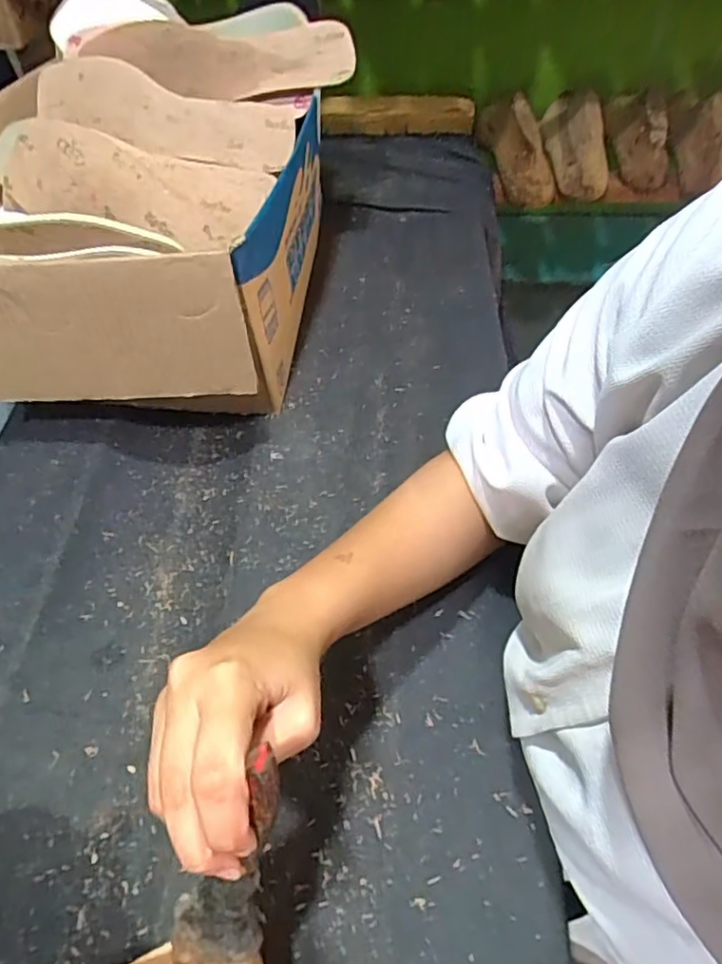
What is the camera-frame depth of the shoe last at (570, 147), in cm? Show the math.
Edges: (571, 95), (586, 202)
Physical size parallel to the image plane: about 14.0 cm
Size in the image = sqrt((586 - 571)^2 + (202 - 95)^2) = 108 px
Focal length: about 630 px
Depth = focal length * physical size / size in the image = 630 * 14.0 / 108 = 81.7 cm
